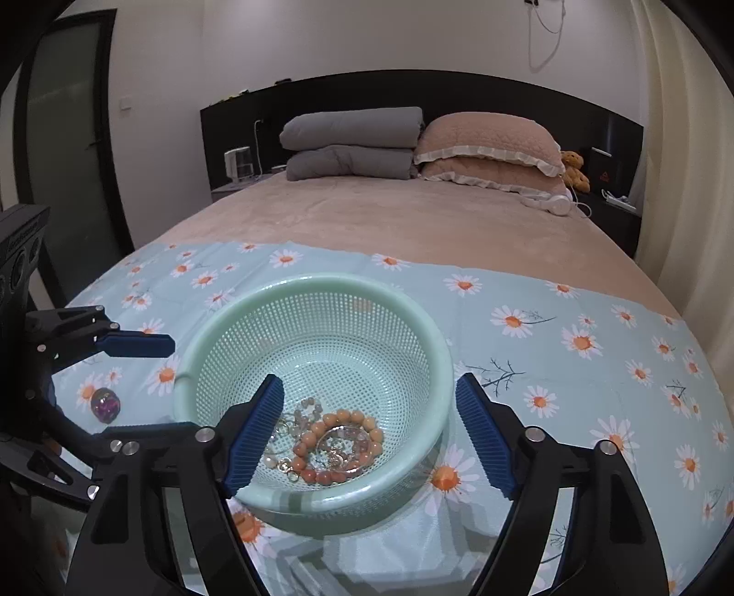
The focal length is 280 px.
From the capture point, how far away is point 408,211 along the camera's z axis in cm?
71.0

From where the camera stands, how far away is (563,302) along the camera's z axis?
359 millimetres

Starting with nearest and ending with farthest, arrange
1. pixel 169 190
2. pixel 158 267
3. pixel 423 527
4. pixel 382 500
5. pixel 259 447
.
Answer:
pixel 259 447, pixel 423 527, pixel 382 500, pixel 158 267, pixel 169 190

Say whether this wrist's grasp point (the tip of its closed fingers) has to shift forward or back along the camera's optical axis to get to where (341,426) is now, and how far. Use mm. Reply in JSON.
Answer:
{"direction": "forward", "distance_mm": 93}

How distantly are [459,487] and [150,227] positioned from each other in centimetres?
210.1

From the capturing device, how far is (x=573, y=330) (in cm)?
30.9

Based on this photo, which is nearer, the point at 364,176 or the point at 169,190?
the point at 364,176

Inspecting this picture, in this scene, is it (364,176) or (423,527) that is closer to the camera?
(423,527)

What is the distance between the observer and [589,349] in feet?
0.906

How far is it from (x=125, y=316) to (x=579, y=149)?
1.946m

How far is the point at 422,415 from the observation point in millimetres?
170

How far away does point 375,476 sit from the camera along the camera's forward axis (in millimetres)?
129

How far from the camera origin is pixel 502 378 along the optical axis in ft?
0.856

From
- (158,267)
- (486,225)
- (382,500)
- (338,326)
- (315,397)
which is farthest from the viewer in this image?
(486,225)

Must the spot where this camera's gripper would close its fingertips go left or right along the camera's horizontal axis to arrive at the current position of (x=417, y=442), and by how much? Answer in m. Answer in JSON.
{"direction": "right", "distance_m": 0.028}

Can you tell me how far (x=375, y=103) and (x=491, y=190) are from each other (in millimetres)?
825

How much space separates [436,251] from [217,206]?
2.797ft

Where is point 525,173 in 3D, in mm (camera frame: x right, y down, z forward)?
(662, -547, 942)

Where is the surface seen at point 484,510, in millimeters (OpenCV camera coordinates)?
(89, 154, 156)

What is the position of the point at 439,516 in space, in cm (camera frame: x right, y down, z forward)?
(5.4, 15.3, 15.8)

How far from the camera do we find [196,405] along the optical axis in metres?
0.176

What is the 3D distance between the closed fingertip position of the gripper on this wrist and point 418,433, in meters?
0.051

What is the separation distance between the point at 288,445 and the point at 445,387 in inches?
5.49

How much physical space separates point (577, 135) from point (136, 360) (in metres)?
1.921

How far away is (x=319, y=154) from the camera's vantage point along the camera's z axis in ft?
3.686

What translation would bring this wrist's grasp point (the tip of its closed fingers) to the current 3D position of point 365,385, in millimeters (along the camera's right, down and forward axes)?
(-1, 40, 132)

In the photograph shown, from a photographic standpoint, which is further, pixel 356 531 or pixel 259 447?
pixel 356 531
